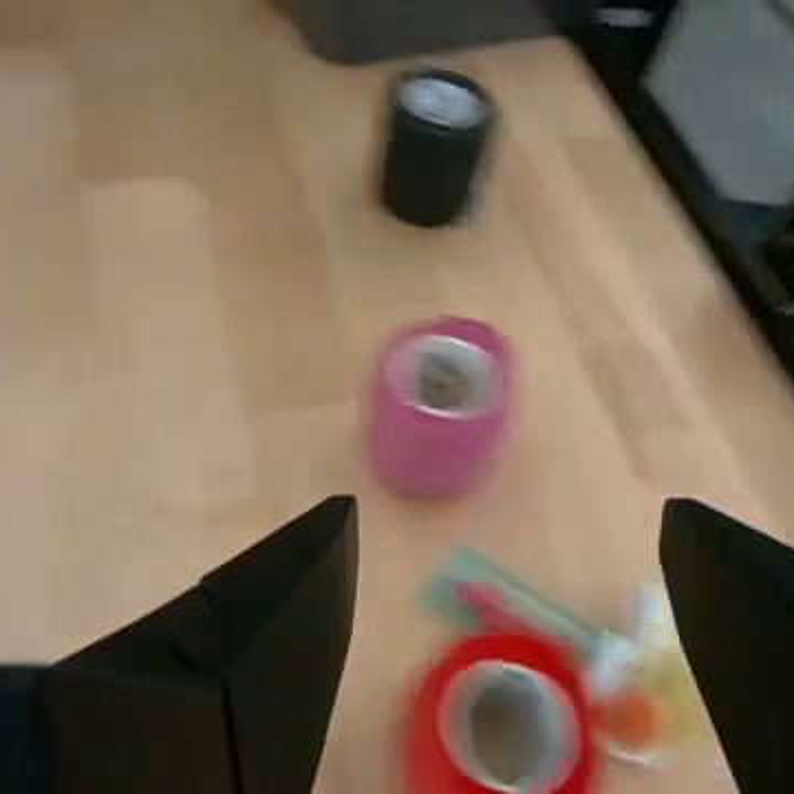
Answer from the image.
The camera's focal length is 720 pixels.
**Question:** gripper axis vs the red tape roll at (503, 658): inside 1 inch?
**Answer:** No

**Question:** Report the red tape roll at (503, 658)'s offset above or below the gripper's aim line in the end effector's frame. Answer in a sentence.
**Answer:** Shift 2.9 inches down.

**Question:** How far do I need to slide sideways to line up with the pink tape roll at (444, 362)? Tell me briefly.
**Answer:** About 0.3 inches left.

